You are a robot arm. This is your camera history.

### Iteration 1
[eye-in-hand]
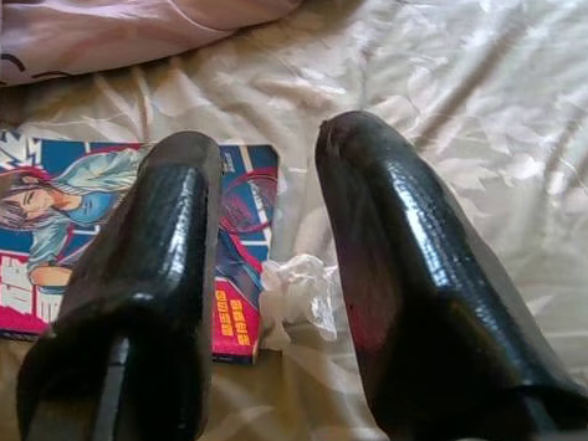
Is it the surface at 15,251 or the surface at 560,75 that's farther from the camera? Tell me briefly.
The surface at 560,75, it's more distant.

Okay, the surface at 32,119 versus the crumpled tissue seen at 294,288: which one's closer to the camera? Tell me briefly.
The crumpled tissue seen at 294,288 is nearer the lens.

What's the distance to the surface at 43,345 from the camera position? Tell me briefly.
Approximately 0.070 metres.

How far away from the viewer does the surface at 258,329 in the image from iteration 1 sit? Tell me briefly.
I'd say 0.283 metres.


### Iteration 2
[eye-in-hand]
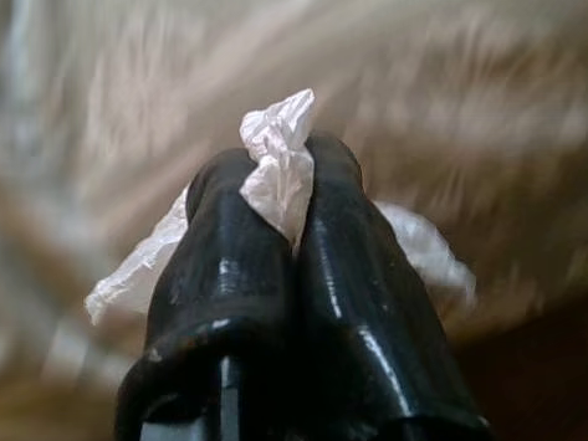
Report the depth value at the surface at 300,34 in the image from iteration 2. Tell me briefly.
I'd estimate 0.185 metres.

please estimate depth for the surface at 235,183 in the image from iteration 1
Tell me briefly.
Its depth is about 0.338 metres.

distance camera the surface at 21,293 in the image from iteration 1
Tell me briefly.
0.293 metres from the camera.

